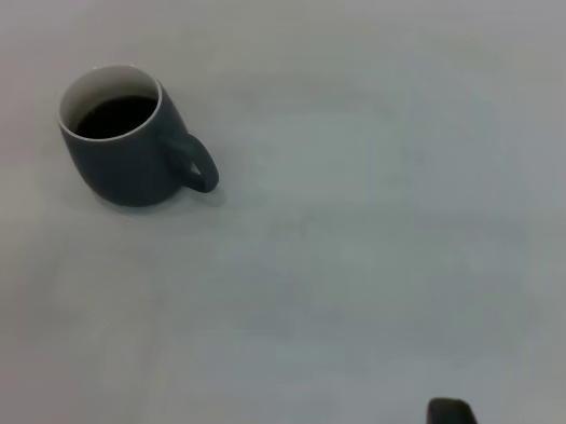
the cup seen at (129,161) depth value: 51.2 cm.
grip width for the cup seen at (129,161): 9.3 cm.
